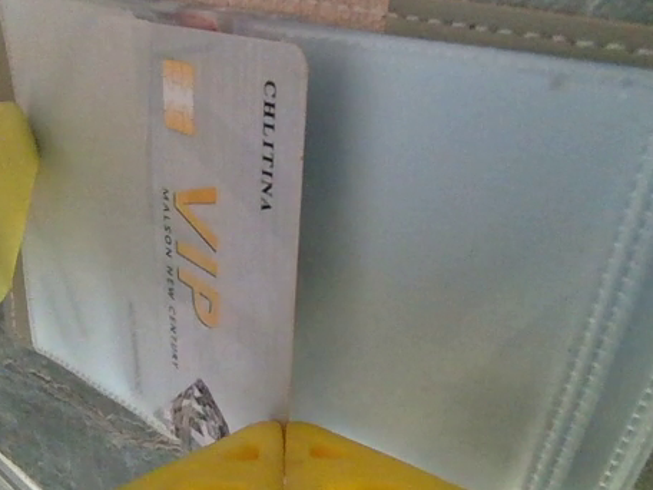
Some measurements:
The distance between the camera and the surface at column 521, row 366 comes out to 8 cm.
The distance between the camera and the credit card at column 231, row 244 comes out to 9 cm.
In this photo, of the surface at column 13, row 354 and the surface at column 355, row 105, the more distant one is the surface at column 13, row 354.
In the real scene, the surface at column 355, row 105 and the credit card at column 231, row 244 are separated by 3 cm, point to point.
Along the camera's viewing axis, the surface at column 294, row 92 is 8 cm out.
